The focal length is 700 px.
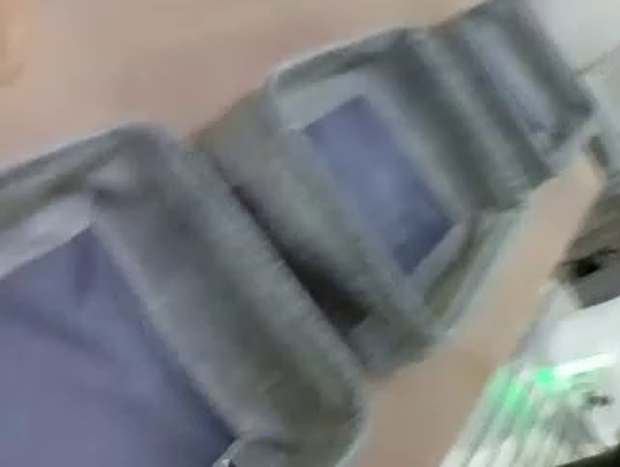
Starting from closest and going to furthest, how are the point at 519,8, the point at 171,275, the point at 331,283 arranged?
the point at 171,275 → the point at 331,283 → the point at 519,8

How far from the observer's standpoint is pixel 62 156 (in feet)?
1.11

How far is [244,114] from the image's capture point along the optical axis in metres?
0.45

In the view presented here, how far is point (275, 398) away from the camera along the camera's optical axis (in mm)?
423

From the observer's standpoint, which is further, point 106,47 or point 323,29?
point 323,29

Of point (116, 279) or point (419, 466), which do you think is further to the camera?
point (419, 466)

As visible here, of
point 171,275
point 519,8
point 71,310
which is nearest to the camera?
point 71,310

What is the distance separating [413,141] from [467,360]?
0.22 metres

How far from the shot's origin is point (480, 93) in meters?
0.73

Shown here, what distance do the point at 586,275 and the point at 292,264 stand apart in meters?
1.83

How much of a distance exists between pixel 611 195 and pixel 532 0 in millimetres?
1962

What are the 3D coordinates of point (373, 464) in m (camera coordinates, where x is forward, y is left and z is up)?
(0.477, -0.043, -0.164)

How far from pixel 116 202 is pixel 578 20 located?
350.9 centimetres

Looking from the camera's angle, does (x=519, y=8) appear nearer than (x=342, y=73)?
No

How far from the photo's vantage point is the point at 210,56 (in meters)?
0.56

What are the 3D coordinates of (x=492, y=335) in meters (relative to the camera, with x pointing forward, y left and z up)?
(0.646, -0.174, -0.097)

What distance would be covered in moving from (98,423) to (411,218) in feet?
1.21

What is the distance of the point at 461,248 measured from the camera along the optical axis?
643 millimetres

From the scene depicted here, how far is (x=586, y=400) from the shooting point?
0.92 meters

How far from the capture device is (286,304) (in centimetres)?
39.2

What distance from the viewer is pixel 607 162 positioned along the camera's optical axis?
6.209ft

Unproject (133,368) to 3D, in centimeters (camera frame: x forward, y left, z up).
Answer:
(38.8, 10.3, -7.5)

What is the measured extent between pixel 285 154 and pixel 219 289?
9.4 cm
